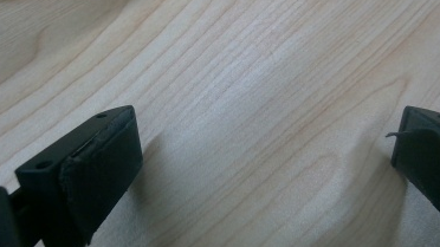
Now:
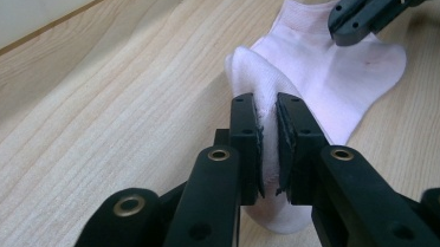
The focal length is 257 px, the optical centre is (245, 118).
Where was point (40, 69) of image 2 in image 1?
out of view
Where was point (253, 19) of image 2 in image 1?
out of view
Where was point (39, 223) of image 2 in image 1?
[263, 29]
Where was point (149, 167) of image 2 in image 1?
[354, 3]
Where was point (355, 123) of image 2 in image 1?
out of view
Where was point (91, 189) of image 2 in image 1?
[302, 12]
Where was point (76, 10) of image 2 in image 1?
out of view
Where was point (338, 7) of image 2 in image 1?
out of view
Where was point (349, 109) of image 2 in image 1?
out of view
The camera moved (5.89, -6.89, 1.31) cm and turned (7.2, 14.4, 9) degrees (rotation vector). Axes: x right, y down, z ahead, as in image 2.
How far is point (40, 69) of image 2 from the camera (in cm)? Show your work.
Same point in image 1: out of view, so can't triangulate
Estimated depth ≈ 14.5 cm
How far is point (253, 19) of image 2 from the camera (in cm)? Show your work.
Same point in image 1: out of view, so can't triangulate
Estimated depth ≈ 19.8 cm
